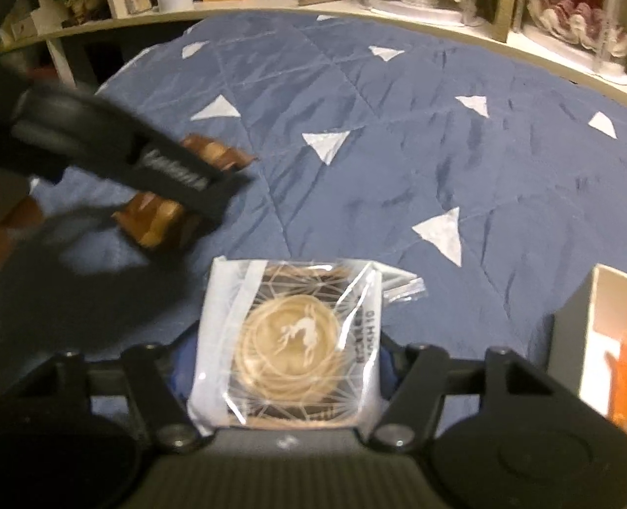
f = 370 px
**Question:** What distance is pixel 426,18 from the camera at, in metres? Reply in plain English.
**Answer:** The range from the camera to pixel 426,18 is 0.396 metres.

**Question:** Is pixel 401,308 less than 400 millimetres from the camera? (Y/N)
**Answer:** Y

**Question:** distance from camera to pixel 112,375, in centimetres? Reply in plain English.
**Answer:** Seen from the camera, pixel 112,375 lies at a depth of 7.6 centimetres.

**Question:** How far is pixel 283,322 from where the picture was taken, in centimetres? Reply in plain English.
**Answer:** The estimated depth of pixel 283,322 from the camera is 10.5 centimetres.

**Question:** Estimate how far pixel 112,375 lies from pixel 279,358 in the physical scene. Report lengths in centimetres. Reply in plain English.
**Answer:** In the real scene, pixel 279,358 and pixel 112,375 are separated by 4.5 centimetres, point to point.

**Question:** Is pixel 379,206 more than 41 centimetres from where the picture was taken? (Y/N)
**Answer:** N

